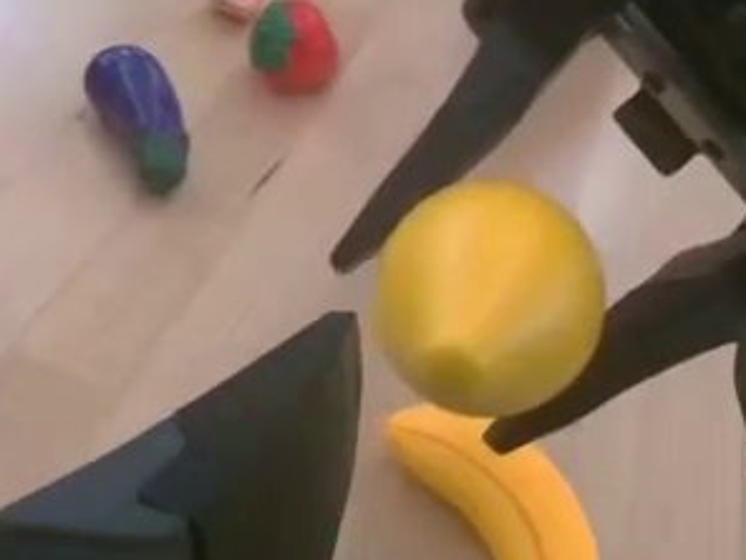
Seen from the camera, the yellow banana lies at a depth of 27cm.
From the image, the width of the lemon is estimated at 4cm.
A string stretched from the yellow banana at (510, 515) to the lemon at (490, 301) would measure 16cm.
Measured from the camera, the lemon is 14cm away.
